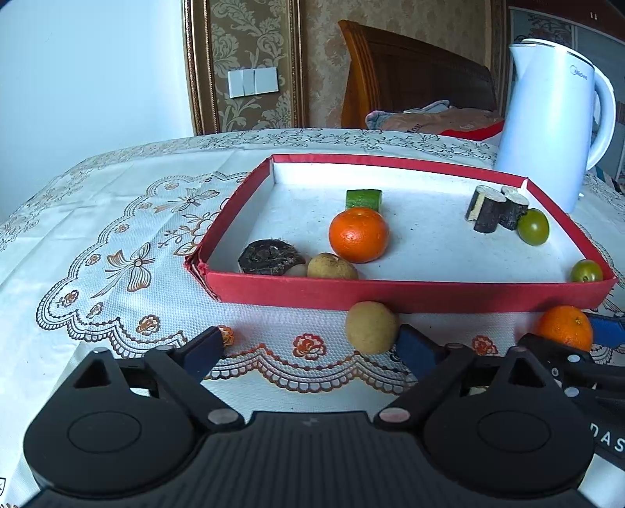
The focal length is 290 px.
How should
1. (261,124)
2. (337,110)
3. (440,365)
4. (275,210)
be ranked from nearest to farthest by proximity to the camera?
(440,365), (275,210), (261,124), (337,110)

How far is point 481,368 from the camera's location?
0.261ft

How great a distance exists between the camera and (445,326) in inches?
6.44

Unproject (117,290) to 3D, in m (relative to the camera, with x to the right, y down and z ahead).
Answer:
(-0.147, 0.023, 0.189)

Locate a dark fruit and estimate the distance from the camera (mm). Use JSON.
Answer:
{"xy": [270, 256], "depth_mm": 183}

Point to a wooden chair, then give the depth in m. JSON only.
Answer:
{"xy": [414, 78], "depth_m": 1.171}

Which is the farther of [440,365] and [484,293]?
[484,293]

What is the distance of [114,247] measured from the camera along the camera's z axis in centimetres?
24.1

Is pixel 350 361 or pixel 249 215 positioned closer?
pixel 350 361

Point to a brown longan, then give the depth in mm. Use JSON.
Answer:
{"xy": [331, 268], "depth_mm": 168}

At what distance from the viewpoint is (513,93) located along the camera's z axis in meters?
0.292

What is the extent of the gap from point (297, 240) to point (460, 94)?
1.915m

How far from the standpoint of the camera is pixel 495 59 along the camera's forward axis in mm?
1829

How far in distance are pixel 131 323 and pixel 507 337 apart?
24.9 centimetres

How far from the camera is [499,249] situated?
0.221 meters

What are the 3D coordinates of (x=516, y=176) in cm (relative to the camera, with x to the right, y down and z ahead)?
(25.1, -10.2, 28.0)

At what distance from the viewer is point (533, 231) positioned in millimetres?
212

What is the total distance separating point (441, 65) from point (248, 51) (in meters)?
1.211

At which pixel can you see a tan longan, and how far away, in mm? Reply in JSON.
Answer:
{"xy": [371, 326], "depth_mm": 142}

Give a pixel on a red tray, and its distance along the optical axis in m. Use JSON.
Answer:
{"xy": [391, 291], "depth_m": 0.156}

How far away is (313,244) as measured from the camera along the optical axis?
23.2 centimetres

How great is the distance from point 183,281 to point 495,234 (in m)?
0.275
